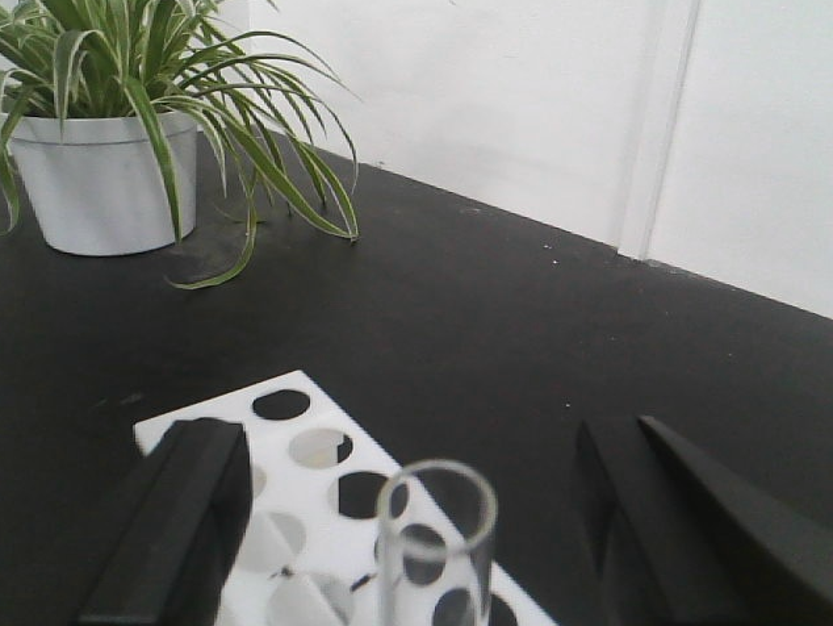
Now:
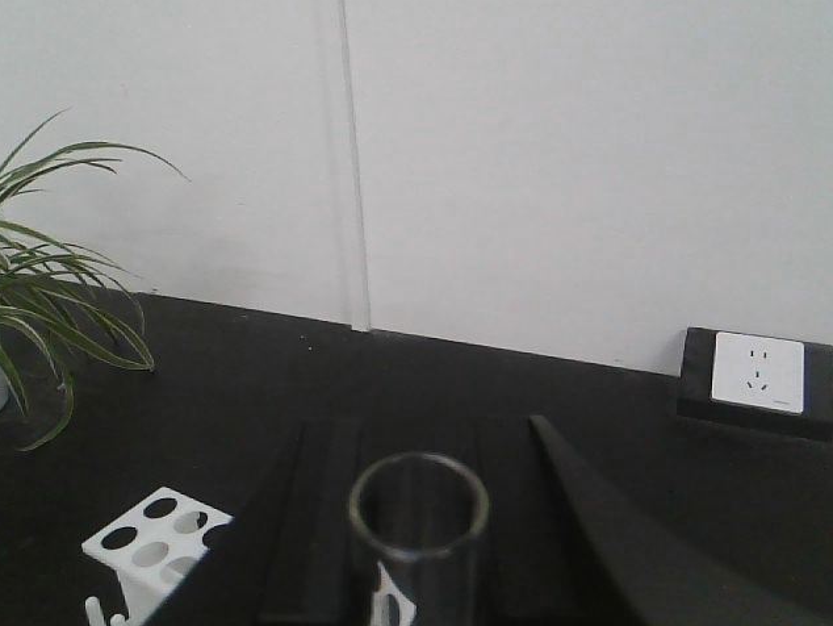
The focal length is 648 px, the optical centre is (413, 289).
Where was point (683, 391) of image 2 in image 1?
out of view
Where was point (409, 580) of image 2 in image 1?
moved
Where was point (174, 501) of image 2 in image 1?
[307, 400]
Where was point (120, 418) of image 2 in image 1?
[299, 283]
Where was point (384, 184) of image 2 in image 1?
[737, 34]
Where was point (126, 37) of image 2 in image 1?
out of view
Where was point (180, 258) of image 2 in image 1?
[418, 126]
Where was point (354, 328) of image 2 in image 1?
[621, 252]
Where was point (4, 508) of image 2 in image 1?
[129, 347]
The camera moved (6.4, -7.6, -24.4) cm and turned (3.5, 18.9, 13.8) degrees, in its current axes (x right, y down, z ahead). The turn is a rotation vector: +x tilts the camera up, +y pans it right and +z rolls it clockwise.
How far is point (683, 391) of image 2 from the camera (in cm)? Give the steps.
Same point in image 1: out of view, so can't triangulate
Estimated depth ≈ 70.5 cm
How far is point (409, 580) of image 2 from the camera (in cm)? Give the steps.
Same point in image 1: it moved, so can't triangulate
Estimated depth ≈ 7.9 cm
